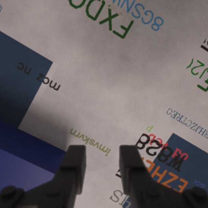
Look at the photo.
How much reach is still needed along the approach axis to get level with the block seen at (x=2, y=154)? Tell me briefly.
2.7 cm from the fingertips.
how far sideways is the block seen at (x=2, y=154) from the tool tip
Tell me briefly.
Best guess: 7.4 cm left.
